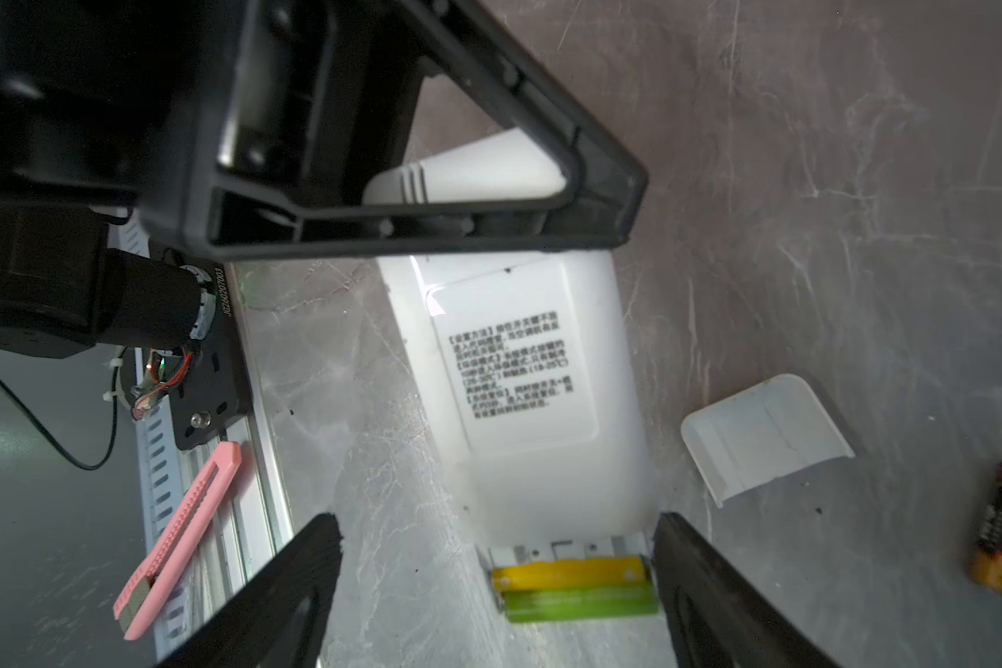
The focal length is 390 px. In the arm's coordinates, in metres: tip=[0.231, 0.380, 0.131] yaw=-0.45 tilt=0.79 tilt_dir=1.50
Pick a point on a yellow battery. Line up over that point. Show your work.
Yellow battery: at (566, 571)
Where the gripper would land: (499, 527)
Gap right in the picture ≈ 0.015 m
Gap up in the picture ≈ -0.012 m
Picture right, in the arm's axes = (cos(yaw), sin(yaw)) = (cos(-0.45), sin(-0.45)) = (0.900, -0.435)
Picture up, in the arm's axes = (-sin(yaw), cos(yaw)) = (0.435, 0.900)
Move = gap right * picture right + gap up * picture up = 0.015 * (0.900, -0.435) + (-0.012) * (0.435, 0.900) = (0.008, -0.017) m
New position = tip + move = (0.231, 0.380) + (0.008, -0.017) = (0.239, 0.363) m
Distance to move = sqrt(0.008^2 + (-0.017)^2) = 0.019 m
Lined up before moving (within 0.02 m)? 0.019 < 0.02, so yes
